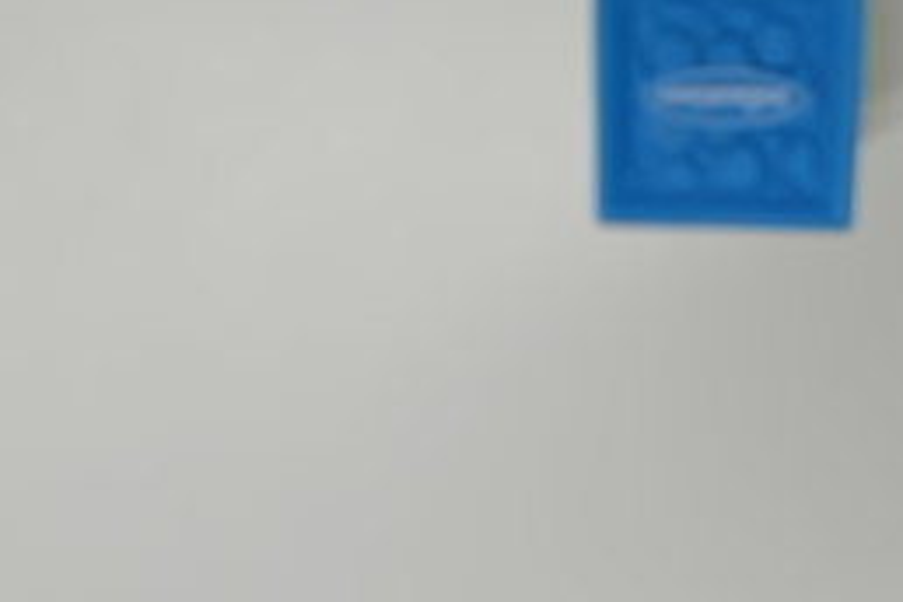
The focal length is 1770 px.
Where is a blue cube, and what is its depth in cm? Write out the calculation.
Pixel: (729, 43)
Edge pixels: (600, 81), (859, 88)
Apparent size = sqrt((859 - 600)**2 + (88 - 81)**2) = 259 px
True size ~ 5.2 cm
Depth = focal length * true size / apparent size = 1770 * 5.2 / 259 = 35.5 cm
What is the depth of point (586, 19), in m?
0.452
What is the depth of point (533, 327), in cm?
47.8
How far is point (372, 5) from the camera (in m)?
0.452
